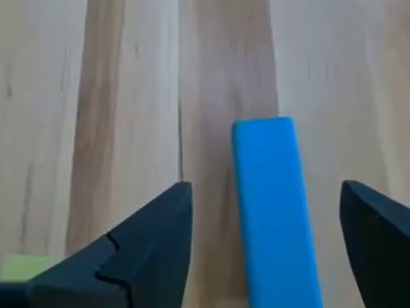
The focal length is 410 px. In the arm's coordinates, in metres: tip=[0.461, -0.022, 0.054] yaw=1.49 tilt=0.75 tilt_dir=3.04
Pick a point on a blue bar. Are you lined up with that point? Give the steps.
Blue bar: at (270, 221)
Where the gripper would land, going straight down: (257, 223)
Error right in the picture ≈ 0.005 m
Error up in the picture ≈ 0.000 m
Picture right, in the arm's axes = (cos(yaw), sin(yaw)) = (cos(1.49), sin(1.49)) = (0.081, 0.997)
Picture up, in the arm's axes = (-sin(yaw), cos(yaw)) = (-0.997, 0.081)
Move = error right · picture right + error up · picture up = 0.005 · (0.081, 0.997) + 0.000 · (-0.997, 0.081) = (0.000, 0.005) m
Goal = tip + move = (0.461, -0.022) + (0.000, 0.005) = (0.461, -0.017) m
Length of the move = √(0.000² + 0.005²) = 0.005 m
Lined up (within 0.02 m)? 0.005 < 0.02, so yes
